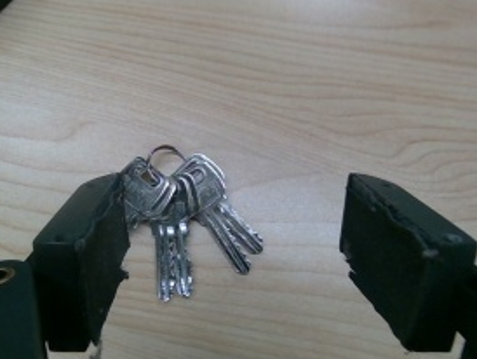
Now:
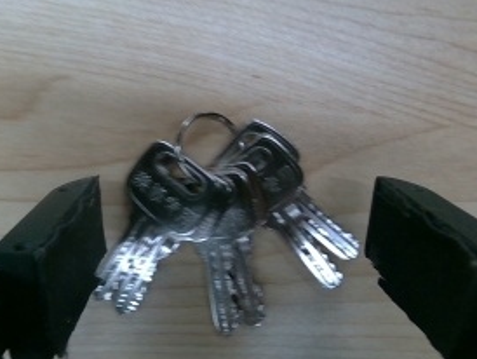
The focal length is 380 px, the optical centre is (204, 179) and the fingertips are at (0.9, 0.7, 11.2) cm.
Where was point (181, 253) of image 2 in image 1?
[140, 234]
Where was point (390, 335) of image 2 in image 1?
[291, 322]
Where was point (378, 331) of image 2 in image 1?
[281, 318]
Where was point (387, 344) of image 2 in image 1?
[288, 330]
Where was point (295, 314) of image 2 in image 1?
[216, 294]
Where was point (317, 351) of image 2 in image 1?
[233, 329]
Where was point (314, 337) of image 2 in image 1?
[230, 316]
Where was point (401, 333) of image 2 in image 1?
[300, 323]
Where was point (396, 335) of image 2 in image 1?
[295, 323]
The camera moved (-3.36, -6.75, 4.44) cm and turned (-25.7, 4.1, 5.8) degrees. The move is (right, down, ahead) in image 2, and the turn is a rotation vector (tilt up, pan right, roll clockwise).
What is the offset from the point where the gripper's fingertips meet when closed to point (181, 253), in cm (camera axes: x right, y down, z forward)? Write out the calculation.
Same point in image 1: (140, 234)
Lens distortion: small
Corrected for the turn = (140, 234) rotated by (25.7, -4.1, -5.8) degrees = (106, 67)
Disparity in y = 67 - 253 = -186 px
Pixels from centre = 67 - 179 = -112 px
Depth = (focal length * move down - pixels from centre * move ahead) / disparity = (380 * (-6.75) - (-112) * 4.44) / (-186) = (-2565 - (-497.28)) / (-186) = -2067.72 / (-186) = 11.1 cm
Right of the camera = (x - centre x) * depth / focal length = (181 - 204) * 11.1 / 380 = -0.7 cm
Down from the camera = (y - centre y) * depth / focal length = (253 - 179) * 11.1 / 380 = 2.2 cm
Offset = (right, down, depth) - fingertips = (-0.7, 2.2, 11.1) - (0.9, 0.7, 11.2) = (-1.6, 1.5, -0.1) cm
Between the fingers? maybe
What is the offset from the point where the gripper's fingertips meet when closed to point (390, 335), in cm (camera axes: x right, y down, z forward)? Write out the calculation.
Same point in image 1: (291, 322)
Lens distortion: small
Corrected for the turn = (291, 322) rotated by (25.7, -4.1, -5.8) degrees = (263, 137)
Disparity in y = 137 - 335 = -198 px
Pixels from centre = 137 - 179 = -42 px
Depth = (focal length * move down - pixels from centre * move ahead) / disparity = (380 * (-6.75) - (-42) * 4.44) / (-198) = (-2565 - (-186.48)) / (-198) = -2378.52 / (-198) = 12.0 cm
Right of the camera = (x - centre x) * depth / focal length = (390 - 204) * 12.0 / 380 = 5.9 cm
Down from the camera = (y - centre y) * depth / focal length = (335 - 179) * 12.0 / 380 = 4.9 cm
Offset = (right, down, depth) - fingertips = (5.9, 4.9, 12.0) - (0.9, 0.7, 11.2) = (5.0, 4.2, 0.8) cm
Between the fingers? no
